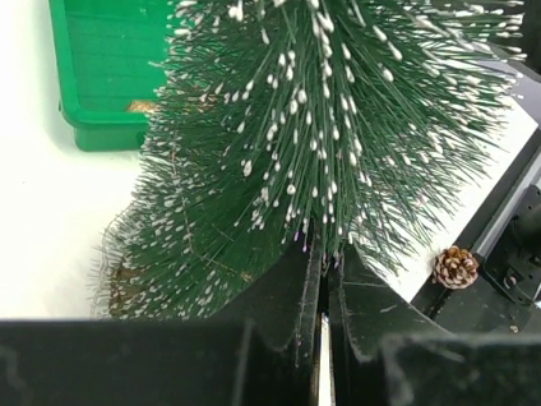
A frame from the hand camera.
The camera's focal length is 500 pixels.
Okay, point column 1, row 64 versus point column 369, row 336: which one's closer to the camera?
point column 369, row 336
the depth at point column 411, row 44 (metres)?
0.117 m
In this image, is point column 140, row 59 over 1 m away from the camera? Answer yes or no.
no
If you measured from the camera, would point column 271, row 170 or point column 28, row 193 be closer?
point column 271, row 170
How far off is point column 411, row 44 from point column 49, row 284 (metres)?
0.333 m
How far away from the viewer does point column 49, row 284 sit (metres)?
0.373 m
